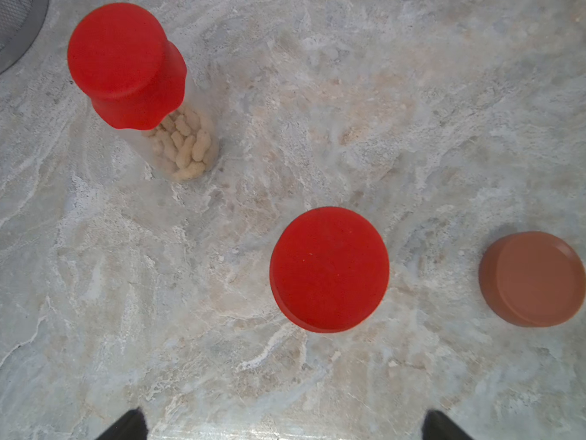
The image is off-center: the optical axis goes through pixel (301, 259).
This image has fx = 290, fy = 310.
**Question:** Express the brown lid's location in a fingertip-centered frame whose axes match the camera (x right, y down, z forward). Units: mm.
**Answer:** (224, -39, 170)

**Question:** Tell me where the jar is, measured from the fingertips: x, y, z in mm, camera axes x right, y down, z forward.
**Answer:** (-105, -167, 92)

